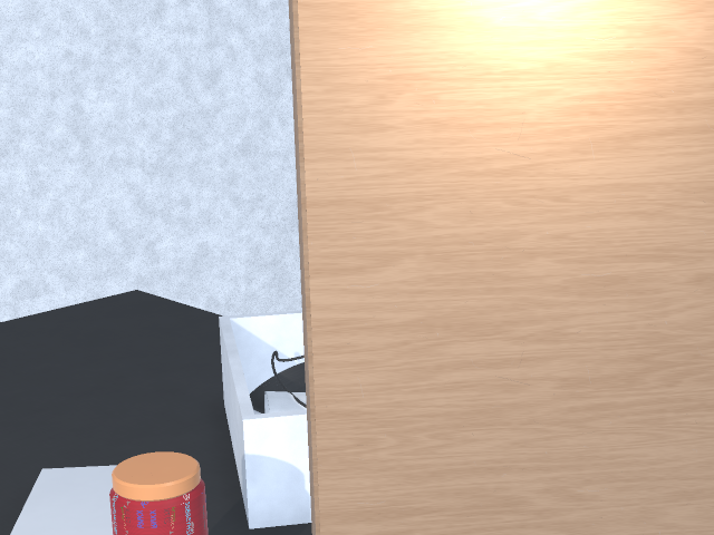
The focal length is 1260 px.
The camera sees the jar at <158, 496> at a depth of 1.05 meters.
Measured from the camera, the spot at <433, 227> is 0.90 meters away.
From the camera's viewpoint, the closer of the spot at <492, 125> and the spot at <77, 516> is the spot at <492, 125>.
